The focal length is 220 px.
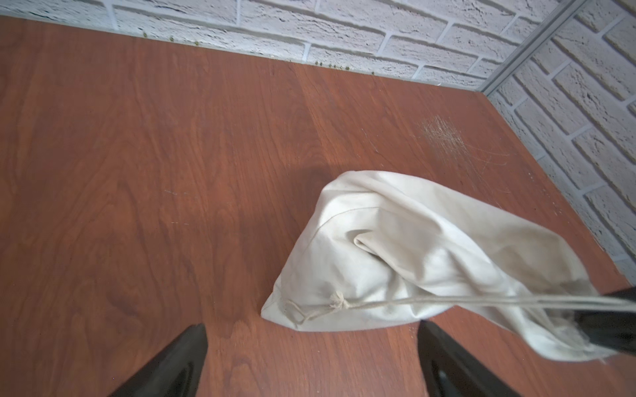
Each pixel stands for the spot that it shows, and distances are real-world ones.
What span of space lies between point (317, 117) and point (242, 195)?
19.1cm

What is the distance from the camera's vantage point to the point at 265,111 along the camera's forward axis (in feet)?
1.133

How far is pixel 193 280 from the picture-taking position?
21.5 cm

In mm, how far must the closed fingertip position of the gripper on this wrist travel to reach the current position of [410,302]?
80

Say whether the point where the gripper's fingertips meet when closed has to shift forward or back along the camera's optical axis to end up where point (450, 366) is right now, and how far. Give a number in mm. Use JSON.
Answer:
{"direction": "back", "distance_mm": 23}

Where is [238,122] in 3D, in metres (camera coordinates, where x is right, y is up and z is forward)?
(-0.107, 0.111, 0.319)

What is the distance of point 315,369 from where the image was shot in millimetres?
213

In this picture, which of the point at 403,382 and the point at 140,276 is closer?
the point at 140,276

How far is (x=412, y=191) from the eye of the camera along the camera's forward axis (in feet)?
0.599

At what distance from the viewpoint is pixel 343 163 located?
13.68 inches

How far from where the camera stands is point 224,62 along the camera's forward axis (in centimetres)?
36.6

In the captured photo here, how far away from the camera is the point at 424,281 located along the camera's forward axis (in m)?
0.138

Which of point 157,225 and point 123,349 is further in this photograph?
point 157,225

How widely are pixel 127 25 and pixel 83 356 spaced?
0.424m

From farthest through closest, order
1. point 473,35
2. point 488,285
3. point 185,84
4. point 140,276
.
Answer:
point 473,35
point 185,84
point 140,276
point 488,285

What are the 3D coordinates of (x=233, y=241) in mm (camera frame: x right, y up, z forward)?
(-87, -37, 243)

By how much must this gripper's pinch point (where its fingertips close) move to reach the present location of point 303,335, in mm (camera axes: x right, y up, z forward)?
(-10, -72, 128)

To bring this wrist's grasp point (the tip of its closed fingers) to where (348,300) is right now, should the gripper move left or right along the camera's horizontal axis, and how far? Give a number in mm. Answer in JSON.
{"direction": "right", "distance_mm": 25}

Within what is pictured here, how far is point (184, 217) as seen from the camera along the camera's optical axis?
23.8 centimetres

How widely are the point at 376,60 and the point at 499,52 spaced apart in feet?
1.197

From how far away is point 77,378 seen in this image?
0.539 ft

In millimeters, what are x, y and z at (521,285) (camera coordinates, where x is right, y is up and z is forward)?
(118, -42, 126)

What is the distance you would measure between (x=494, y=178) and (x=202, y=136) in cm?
55.0

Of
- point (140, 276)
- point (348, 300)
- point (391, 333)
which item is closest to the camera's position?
point (348, 300)

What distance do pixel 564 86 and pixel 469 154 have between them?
335 mm

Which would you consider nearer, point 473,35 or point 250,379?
point 250,379

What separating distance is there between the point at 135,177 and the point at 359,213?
24.1 centimetres
